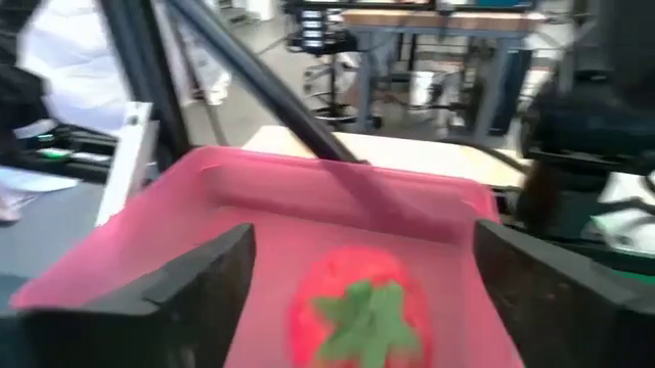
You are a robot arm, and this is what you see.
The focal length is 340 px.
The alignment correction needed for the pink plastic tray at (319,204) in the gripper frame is 1.7 cm to the left and 6.9 cm down.
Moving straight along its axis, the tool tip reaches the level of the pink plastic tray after 18.5 cm.
